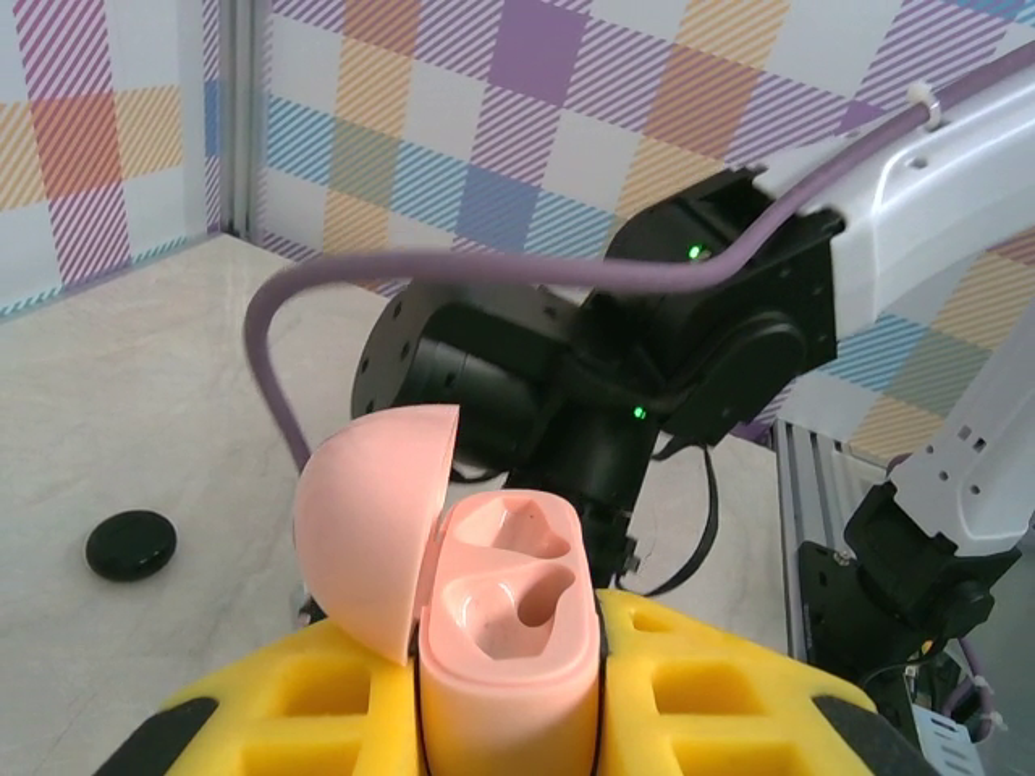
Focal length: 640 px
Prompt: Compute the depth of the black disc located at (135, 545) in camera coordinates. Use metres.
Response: about 0.388m

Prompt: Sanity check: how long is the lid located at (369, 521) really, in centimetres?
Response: about 2.7cm

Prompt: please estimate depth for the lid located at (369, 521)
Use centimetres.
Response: about 6.7cm

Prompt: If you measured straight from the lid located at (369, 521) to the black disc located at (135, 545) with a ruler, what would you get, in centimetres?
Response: about 39.5cm

